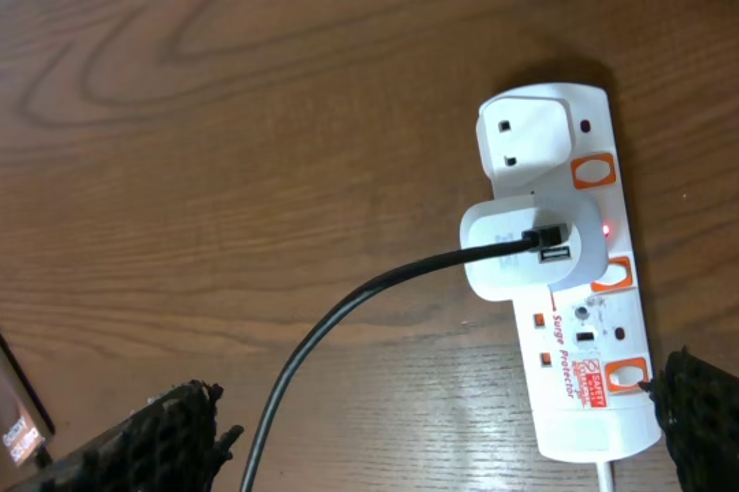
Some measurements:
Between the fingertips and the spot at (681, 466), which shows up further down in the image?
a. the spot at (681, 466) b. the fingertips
a.
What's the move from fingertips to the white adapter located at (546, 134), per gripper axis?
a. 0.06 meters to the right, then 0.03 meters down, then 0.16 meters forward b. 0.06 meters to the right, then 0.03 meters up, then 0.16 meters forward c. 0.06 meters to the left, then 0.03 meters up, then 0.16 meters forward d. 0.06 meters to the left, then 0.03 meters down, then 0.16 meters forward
b.
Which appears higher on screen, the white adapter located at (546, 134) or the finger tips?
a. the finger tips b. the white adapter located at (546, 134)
b.
